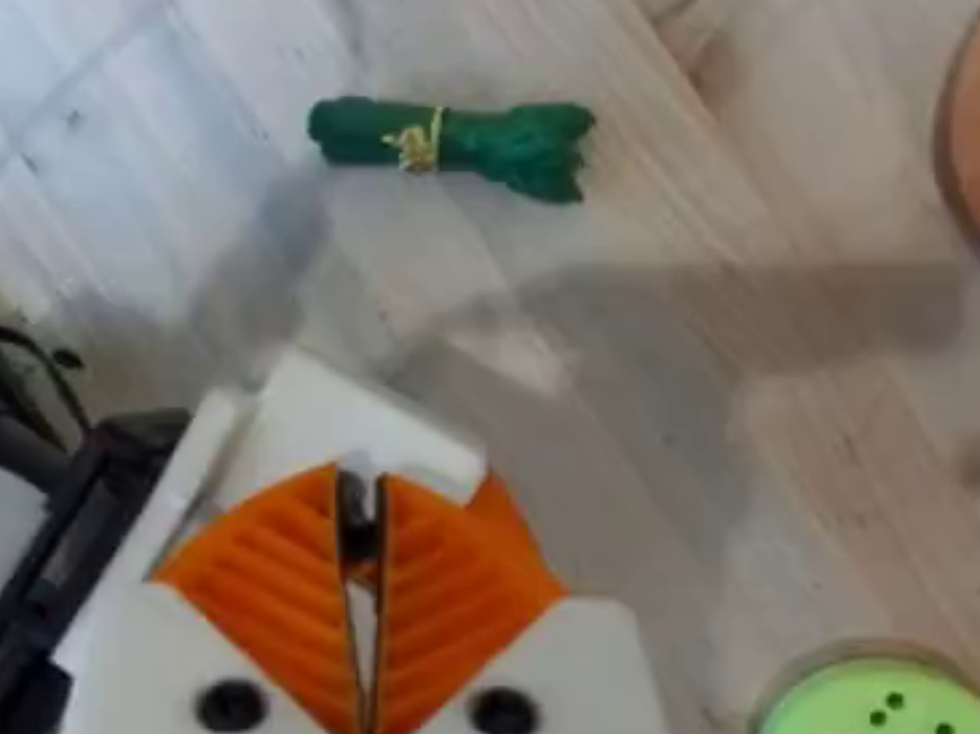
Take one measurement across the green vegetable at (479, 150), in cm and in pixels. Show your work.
Physical size ≈ 9.7 cm
Edge pixels: (316, 146), (581, 153)
Size in pixels = √((581 - 316)² + (153 - 146)²) = 265 px
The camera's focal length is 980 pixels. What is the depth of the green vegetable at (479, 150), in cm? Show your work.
Depth = focal length · physical size / size in pixels = 980 · 9.7 / 265 = 35.9 cm
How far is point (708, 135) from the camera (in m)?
0.351
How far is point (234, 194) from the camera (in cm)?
39.5
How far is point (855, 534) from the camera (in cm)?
36.1
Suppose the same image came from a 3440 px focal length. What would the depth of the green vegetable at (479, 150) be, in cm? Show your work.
Depth = focal length · physical size / size in pixels = 3440 · 9.7 / 265 = 125.9 cm
